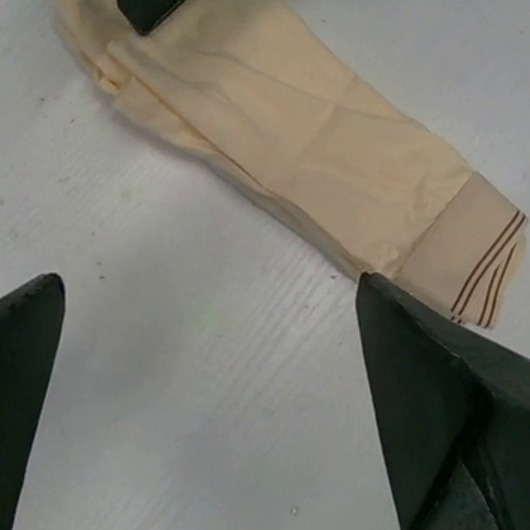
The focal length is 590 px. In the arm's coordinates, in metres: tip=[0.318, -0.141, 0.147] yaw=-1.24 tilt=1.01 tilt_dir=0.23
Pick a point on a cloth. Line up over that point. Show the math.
Cloth: pixel (232, 81)
Going straight down, the gripper lands at: (179, 282)
Gap right in the picture ≈ 0.024 m
Gap up in the picture ≈ 0.100 m
Picture right, in the arm's axes = (cos(yaw), sin(yaw)) = (cos(-1.24), sin(-1.24)) = (0.325, -0.946)
Picture up, in the arm's axes = (-sin(yaw), cos(yaw)) = (0.946, 0.325)
Move = gap right * picture right + gap up * picture up = 0.024 * (0.325, -0.946) + 0.100 * (0.946, 0.325) = (0.102, 0.010) m
Target = tip + move = (0.318, -0.141) + (0.102, 0.010) = (0.420, -0.131) m
Length of the move = sqrt(0.102^2 + 0.010^2) = 0.102 m
Lined up before the move (within 0.02 m)? 0.102 >= 0.02, so no
